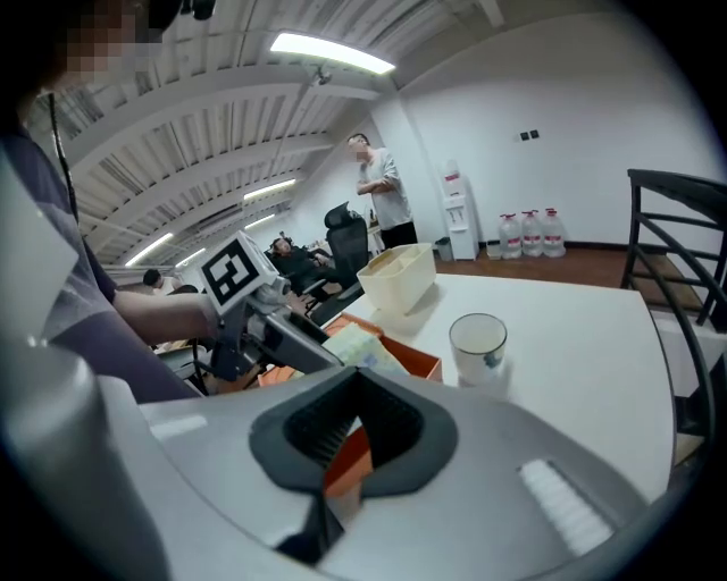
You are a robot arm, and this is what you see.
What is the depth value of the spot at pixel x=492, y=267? About 172 cm.
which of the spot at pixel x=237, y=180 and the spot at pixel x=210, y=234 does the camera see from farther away The spot at pixel x=210, y=234.
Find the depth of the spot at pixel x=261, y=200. About 408 cm.
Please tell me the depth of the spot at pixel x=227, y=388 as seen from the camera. About 155 cm.
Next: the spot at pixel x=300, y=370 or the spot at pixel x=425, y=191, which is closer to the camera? The spot at pixel x=300, y=370.
